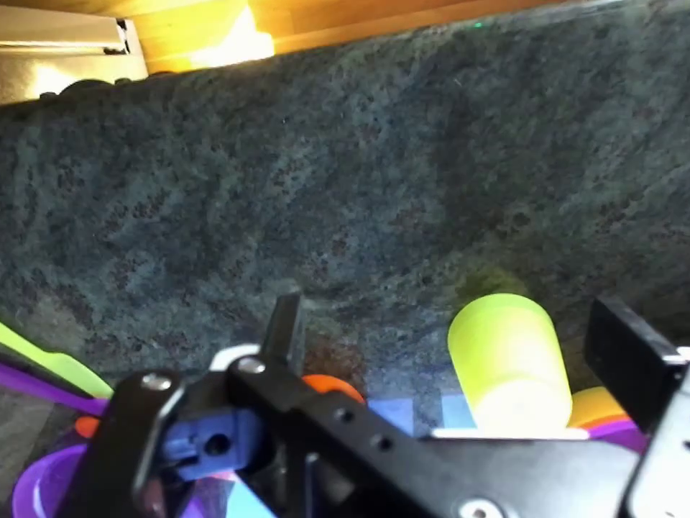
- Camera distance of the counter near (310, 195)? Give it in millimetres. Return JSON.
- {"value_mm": 361}
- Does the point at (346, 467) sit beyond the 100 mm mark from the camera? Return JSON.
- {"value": false}
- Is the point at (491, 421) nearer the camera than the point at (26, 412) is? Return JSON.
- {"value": true}
